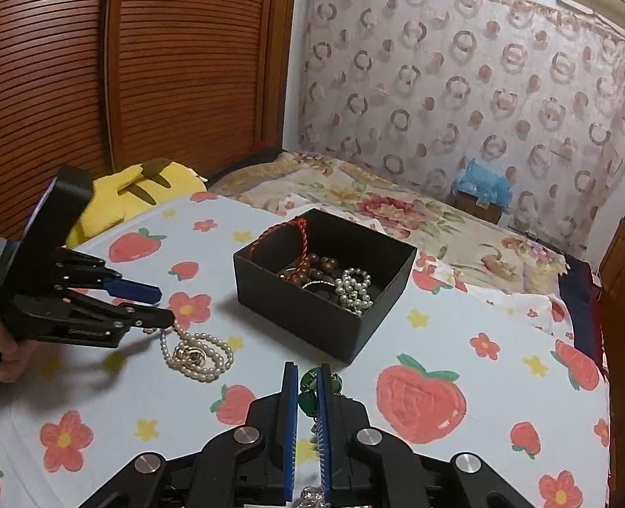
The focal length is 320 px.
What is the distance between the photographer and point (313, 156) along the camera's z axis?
4.965 feet

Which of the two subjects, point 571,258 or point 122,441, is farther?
point 571,258

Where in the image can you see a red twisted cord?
[304, 244]

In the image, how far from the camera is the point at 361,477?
58 mm

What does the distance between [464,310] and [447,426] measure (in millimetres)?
151

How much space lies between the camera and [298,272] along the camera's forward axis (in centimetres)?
30.7

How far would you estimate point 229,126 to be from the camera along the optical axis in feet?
3.951

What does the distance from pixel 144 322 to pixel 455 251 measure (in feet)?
3.334

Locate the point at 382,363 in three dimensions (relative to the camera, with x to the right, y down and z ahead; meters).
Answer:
(0.060, 0.092, 0.254)

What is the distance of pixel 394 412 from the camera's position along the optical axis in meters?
0.213

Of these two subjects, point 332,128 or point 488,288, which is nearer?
point 488,288

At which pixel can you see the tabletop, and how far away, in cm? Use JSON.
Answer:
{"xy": [463, 329], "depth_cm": 29.5}

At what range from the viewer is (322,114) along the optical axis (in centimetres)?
219.5

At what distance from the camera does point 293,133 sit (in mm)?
2382

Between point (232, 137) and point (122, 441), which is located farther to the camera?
point (232, 137)

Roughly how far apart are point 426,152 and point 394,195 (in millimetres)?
834

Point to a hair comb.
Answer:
[308,396]

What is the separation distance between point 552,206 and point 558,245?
0.262m

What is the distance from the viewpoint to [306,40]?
1955 millimetres

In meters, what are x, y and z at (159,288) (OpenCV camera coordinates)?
(-0.165, 0.033, 0.313)
